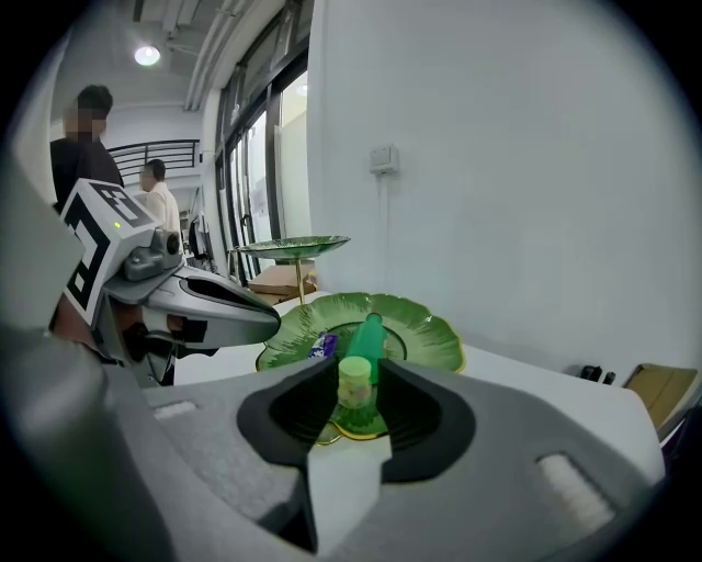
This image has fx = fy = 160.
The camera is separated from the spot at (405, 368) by 3.6 inches.
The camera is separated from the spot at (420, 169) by 16.6 inches.
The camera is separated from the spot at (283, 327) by 7.2 inches.
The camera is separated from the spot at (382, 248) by 22.7 inches.
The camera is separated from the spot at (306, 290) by 30.1 inches.
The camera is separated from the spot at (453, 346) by 5.5 inches.
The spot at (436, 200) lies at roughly 16.7 inches from the camera.
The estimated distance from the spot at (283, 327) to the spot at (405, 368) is 5.7 inches.
